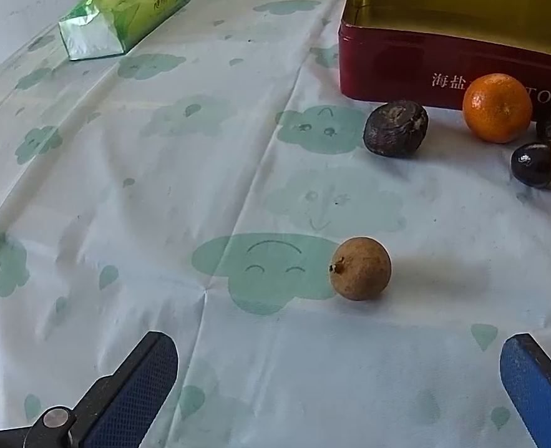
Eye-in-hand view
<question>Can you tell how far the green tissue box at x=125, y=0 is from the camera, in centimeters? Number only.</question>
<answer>32.4</answer>
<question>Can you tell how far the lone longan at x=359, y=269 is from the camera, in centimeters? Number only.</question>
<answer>13.9</answer>
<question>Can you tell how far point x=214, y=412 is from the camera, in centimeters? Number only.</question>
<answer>13.4</answer>
